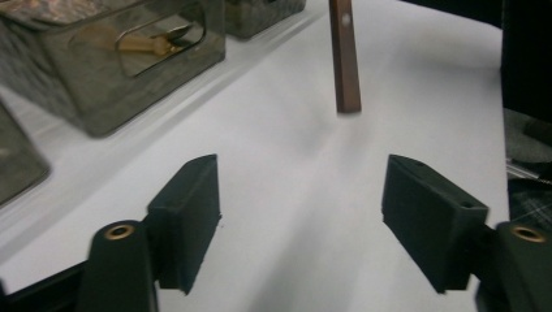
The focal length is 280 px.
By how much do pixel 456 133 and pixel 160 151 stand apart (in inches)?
9.61

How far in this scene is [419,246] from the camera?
79 millimetres

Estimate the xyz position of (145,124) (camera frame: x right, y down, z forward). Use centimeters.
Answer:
(-9.8, -2.4, 21.2)

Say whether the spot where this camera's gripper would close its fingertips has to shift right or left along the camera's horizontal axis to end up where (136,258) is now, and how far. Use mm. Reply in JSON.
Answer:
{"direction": "left", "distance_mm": 38}

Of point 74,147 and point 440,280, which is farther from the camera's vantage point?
point 74,147

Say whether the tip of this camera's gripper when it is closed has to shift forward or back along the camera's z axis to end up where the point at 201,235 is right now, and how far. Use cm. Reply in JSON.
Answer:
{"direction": "back", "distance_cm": 3.2}

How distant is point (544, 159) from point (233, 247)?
53.77 inches

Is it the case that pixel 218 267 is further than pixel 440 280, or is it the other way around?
pixel 218 267

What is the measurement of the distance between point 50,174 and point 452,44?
0.444m

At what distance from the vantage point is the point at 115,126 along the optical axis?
0.201 meters

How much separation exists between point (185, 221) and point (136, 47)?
25.2cm

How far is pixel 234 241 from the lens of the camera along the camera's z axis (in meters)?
0.160

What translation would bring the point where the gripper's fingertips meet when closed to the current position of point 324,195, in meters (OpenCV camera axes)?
(0.023, 0.019, 0.074)

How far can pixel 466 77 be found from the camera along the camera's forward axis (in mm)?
313

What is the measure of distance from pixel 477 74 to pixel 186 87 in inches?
12.51

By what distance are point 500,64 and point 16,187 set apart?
476 millimetres

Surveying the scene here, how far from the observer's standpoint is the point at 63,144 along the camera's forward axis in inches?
7.50

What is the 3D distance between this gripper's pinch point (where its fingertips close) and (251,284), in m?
0.071

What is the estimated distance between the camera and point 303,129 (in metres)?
0.228

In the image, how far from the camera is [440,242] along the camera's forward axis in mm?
72

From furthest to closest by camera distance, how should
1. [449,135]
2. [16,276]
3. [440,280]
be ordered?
[449,135] > [16,276] > [440,280]

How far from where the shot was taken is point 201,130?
0.214 meters

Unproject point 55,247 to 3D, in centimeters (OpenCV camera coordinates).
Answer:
(-11.5, 4.8, 14.6)

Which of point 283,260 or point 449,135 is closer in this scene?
point 283,260

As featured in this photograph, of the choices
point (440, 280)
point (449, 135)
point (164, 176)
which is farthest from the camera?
point (449, 135)

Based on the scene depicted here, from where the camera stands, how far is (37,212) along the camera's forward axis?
0.158 meters

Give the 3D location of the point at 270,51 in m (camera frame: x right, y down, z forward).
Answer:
(-0.006, -0.113, 0.303)
